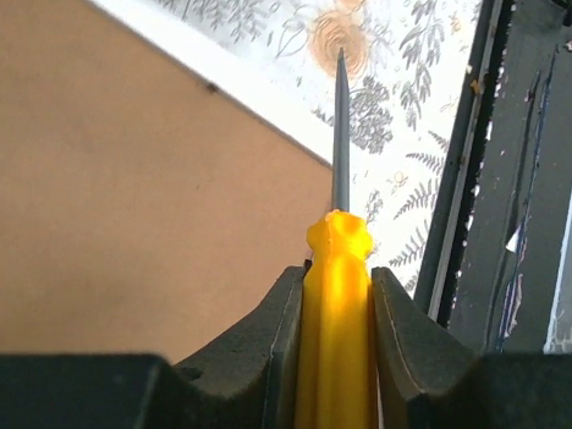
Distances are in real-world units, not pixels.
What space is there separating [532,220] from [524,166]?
4.5cm

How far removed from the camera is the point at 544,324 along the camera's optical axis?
41.7 centimetres

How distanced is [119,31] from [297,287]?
0.163 metres

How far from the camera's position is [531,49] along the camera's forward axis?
1.359 ft

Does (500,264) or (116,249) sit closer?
(116,249)

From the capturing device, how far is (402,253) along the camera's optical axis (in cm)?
34.2

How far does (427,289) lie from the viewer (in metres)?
0.354

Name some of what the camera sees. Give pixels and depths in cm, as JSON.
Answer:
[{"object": "screwdriver", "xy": [335, 335], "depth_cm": 11.2}]

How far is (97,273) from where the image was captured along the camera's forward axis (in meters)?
0.228

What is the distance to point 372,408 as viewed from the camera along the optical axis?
10.2cm

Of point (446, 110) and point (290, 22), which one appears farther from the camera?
point (446, 110)

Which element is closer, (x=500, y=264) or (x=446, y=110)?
(x=446, y=110)

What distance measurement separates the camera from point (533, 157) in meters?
0.414

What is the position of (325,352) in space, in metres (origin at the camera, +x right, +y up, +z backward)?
(0.009, -0.029, -0.109)

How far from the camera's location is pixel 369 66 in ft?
1.079

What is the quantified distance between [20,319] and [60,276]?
0.021m

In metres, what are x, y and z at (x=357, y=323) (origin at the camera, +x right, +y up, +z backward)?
(0.016, -0.024, -0.115)

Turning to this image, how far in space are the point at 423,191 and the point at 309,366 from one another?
0.867 feet
